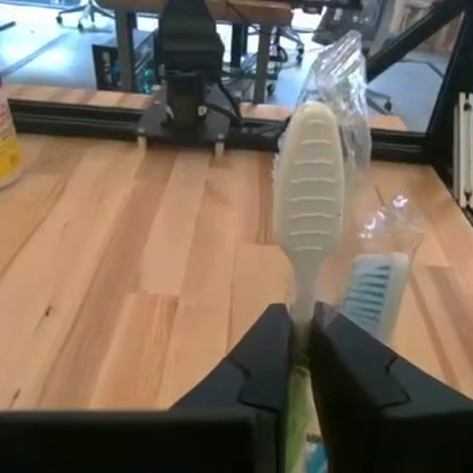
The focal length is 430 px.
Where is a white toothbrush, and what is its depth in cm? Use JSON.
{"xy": [309, 168], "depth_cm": 7.7}
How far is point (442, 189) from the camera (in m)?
0.566
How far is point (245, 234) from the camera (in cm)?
44.7
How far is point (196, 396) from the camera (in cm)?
6.2
